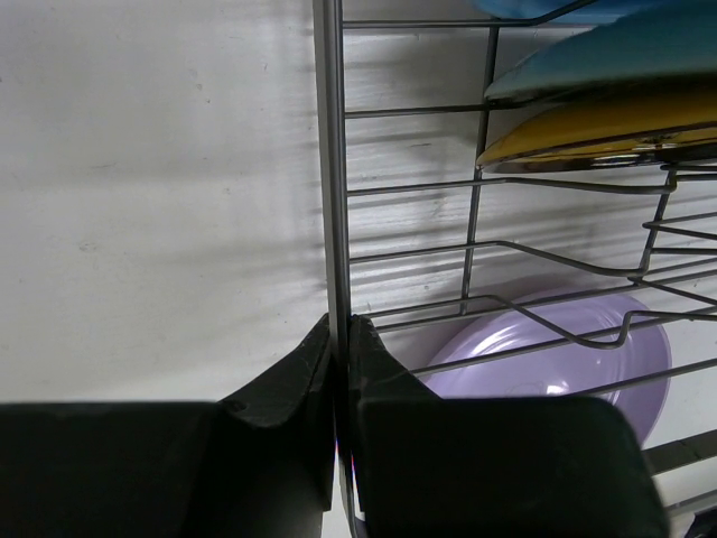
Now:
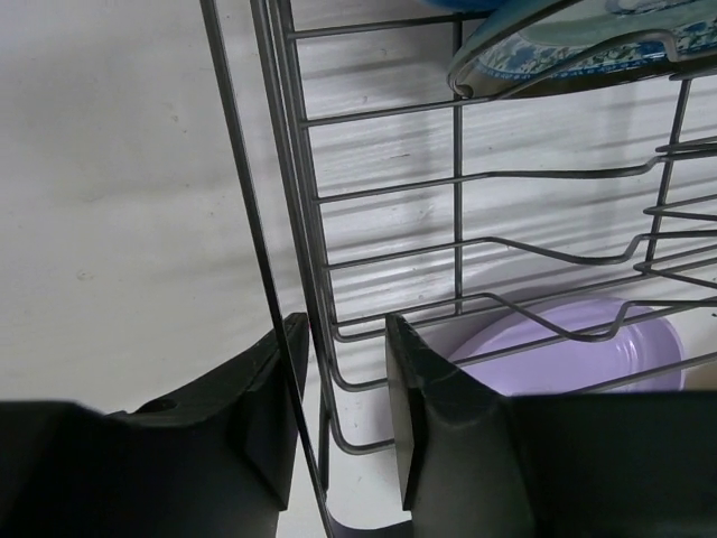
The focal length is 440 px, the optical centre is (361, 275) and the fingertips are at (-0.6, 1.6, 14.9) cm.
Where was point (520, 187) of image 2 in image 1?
[528, 193]
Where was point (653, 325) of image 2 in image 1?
[646, 333]
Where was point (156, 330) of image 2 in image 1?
[157, 308]
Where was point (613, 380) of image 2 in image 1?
[601, 387]
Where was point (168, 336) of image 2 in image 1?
[170, 315]
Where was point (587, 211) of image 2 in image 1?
[588, 220]
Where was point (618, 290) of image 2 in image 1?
[613, 297]
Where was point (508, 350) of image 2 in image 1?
[513, 351]
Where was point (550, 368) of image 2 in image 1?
[541, 371]
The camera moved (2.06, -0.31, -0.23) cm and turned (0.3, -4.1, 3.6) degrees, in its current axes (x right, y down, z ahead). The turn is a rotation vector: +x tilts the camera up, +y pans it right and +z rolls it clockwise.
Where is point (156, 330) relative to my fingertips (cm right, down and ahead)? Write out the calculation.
Match in image 1: (157, 308)
Lens distortion: small
With the camera's turn undone = (157, 308) rotated by (-0.3, 4.1, -3.6) degrees = (196, 321)
Disparity in x = 196 - 156 = 40 px
Pixels from centre = 196 - 361 = -165 px
Depth = (focal length × move right - pixels from centre × move ahead) / disparity = (440 × 2.06 - (-165) × (-0.23)) / 40 = (906.4 - 37.95) / 40 = 868.45 / 40 = 21.7 cm
Right of the camera = (x - centre x) × depth / focal length = (156 - 361) × 21.7 / 440 = -10.1 cm
Down from the camera = (y - centre y) × depth / focal length = (330 - 275) × 21.7 / 440 = 2.7 cm
Offset = (right, down, depth) - fingertips = (-10.1, 2.7, 21.7) - (-0.6, 1.6, 14.9) = (-9.5, 1.1, 6.8) cm
Between the fingers? no
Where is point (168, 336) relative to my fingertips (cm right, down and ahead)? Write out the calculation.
Match in image 1: (170, 315)
Lens distortion: small
With the camera's turn undone = (170, 315) rotated by (-0.3, 4.1, -3.6) degrees = (209, 327)
Disparity in x = 209 - 168 = 41 px
Pixels from centre = 209 - 361 = -152 px
Depth = (focal length × move right - pixels from centre × move ahead) / disparity = (440 × 2.06 - (-152) × (-0.23)) / 41 = (906.4 - 34.96) / 41 = 871.44 / 41 = 21.3 cm
Right of the camera = (x - centre x) × depth / focal length = (168 - 361) × 21.3 / 440 = -9.3 cm
Down from the camera = (y - centre y) × depth / focal length = (336 - 275) × 21.3 / 440 = 3.0 cm
Offset = (right, down, depth) - fingertips = (-9.3, 3.0, 21.3) - (-0.6, 1.6, 14.9) = (-8.7, 1.4, 6.4) cm
Between the fingers? no
